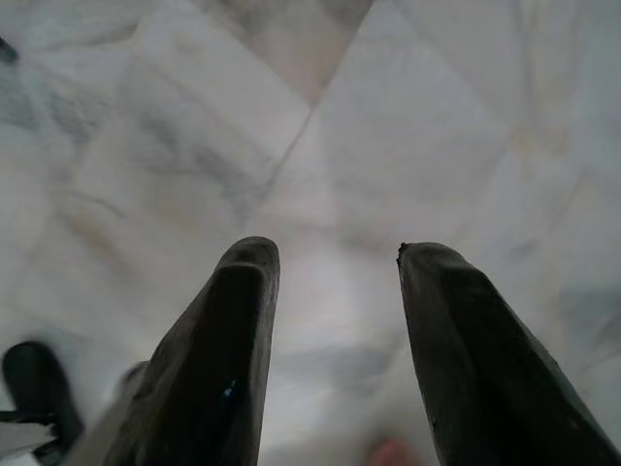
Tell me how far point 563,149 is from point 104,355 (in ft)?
3.165

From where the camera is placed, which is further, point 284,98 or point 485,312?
point 284,98

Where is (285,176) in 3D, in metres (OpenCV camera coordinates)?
(-0.043, -0.091, 0.656)

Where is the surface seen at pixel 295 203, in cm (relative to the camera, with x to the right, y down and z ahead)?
(-2.6, -4.5, 65.9)

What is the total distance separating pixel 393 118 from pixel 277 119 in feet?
0.653

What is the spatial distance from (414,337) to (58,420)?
0.716 meters

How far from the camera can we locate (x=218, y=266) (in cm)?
8.0

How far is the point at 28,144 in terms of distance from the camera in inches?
24.61

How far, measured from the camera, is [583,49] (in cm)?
82.9

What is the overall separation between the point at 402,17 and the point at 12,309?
810 millimetres

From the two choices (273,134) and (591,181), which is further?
(591,181)

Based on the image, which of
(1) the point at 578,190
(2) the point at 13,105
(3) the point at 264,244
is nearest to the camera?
(3) the point at 264,244

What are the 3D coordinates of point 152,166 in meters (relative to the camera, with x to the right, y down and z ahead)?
(-0.261, -0.105, 0.639)

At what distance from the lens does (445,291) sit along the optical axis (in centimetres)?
7.0

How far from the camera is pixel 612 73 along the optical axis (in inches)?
33.02

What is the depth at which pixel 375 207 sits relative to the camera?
669 millimetres

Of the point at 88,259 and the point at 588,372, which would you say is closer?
the point at 88,259

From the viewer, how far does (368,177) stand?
0.666 metres

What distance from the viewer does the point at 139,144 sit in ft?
2.089

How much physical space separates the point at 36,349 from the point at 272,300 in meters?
0.712

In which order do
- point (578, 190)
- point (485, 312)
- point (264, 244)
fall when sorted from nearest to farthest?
1. point (485, 312)
2. point (264, 244)
3. point (578, 190)

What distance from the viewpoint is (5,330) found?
629mm

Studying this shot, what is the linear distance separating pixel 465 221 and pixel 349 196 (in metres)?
0.226
